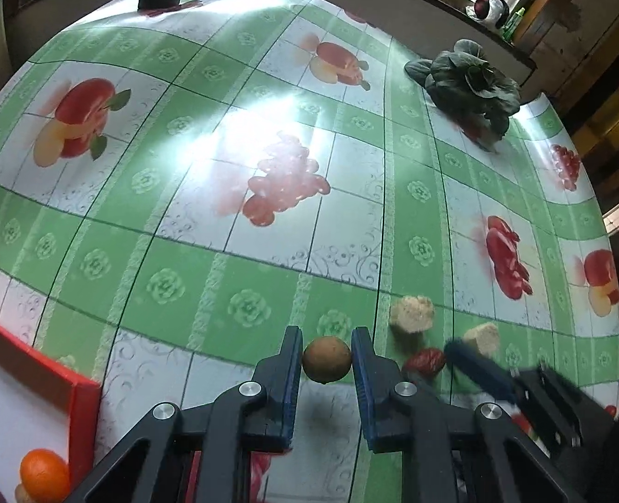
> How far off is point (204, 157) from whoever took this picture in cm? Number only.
18.8
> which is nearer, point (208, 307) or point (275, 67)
point (208, 307)
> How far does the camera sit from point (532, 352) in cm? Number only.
18.0
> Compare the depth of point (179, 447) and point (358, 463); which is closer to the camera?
point (179, 447)
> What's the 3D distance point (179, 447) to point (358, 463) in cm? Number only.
10.6
